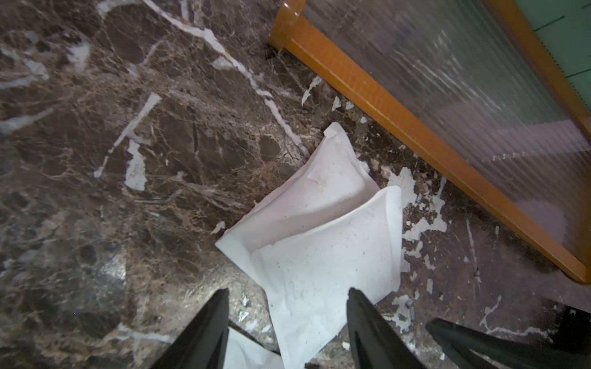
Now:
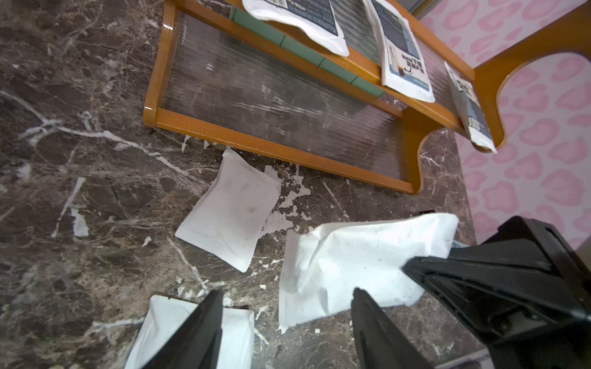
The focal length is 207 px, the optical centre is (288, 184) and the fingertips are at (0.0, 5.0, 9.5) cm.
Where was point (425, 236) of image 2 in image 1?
out of view
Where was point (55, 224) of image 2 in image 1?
[103, 157]
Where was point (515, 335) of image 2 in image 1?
out of view
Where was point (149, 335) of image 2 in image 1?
out of view
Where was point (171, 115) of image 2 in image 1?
[313, 35]
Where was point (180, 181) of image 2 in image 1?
[286, 150]
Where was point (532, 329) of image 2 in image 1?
out of view
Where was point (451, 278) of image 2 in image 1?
out of view
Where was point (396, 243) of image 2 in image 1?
out of view
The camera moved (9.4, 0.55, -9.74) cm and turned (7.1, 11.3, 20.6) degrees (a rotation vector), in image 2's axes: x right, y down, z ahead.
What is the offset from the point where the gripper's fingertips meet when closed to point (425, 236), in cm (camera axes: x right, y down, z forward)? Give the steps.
Same point in image 1: out of view, so can't triangulate
Estimated depth ~ 12.8 cm
Right of the camera = (x - centre x) * depth / focal length = (425 - 288) * 12.8 / 207 = 8.5 cm
Down from the camera = (y - centre y) * depth / focal length = (236 - 184) * 12.8 / 207 = 3.2 cm
Offset = (right, down, depth) - fingertips = (8.5, 3.2, 12.8) - (0.0, 5.0, 9.5) = (8.5, -1.8, 3.3) cm
Between the fingers? no
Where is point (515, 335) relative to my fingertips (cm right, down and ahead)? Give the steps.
Same point in image 1: out of view, so can't triangulate
Estimated depth ~ 11.4 cm
Right of the camera ~ 12.5 cm
Down from the camera ~ 7.8 cm
Offset = (right, down, depth) - fingertips = (12.5, 7.8, 11.4) - (0.0, 5.0, 9.5) = (12.5, 2.8, 1.9) cm
Between the fingers? no
